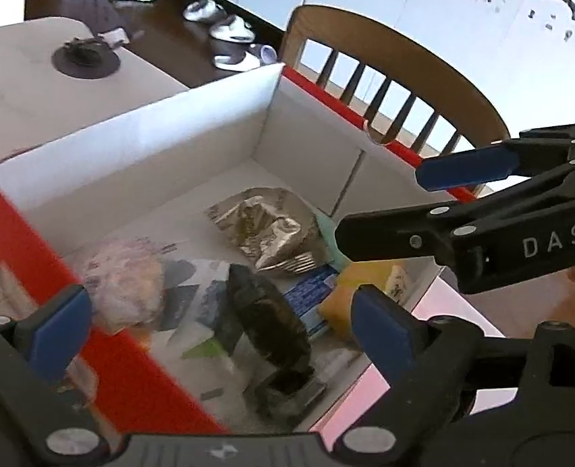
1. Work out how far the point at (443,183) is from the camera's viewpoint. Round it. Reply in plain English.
The depth of the point at (443,183) is 27 centimetres.
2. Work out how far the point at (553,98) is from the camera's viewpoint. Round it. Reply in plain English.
The depth of the point at (553,98) is 163 centimetres.
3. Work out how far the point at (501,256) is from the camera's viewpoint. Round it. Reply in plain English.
The depth of the point at (501,256) is 15 centimetres.
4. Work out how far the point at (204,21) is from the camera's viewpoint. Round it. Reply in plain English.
The depth of the point at (204,21) is 238 centimetres.
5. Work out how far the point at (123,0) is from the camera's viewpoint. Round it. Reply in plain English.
The depth of the point at (123,0) is 237 centimetres.
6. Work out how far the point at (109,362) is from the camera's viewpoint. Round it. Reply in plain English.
The depth of the point at (109,362) is 23 centimetres.
